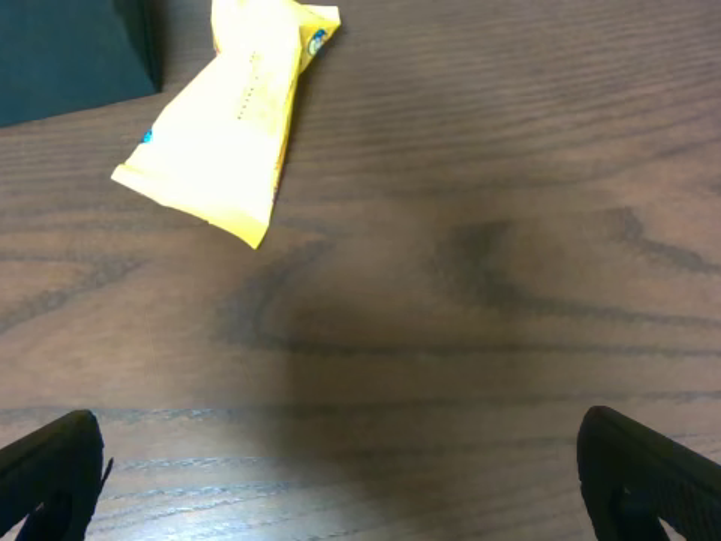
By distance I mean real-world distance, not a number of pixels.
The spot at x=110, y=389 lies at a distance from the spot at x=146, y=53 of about 14.8cm.
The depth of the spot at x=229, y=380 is 19.2cm.
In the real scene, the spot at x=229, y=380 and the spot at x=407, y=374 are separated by 7.1cm, point to point.
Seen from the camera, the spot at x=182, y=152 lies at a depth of 19.9cm.
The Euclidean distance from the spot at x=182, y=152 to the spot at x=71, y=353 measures 9.4cm.
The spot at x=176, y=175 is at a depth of 19.8cm.
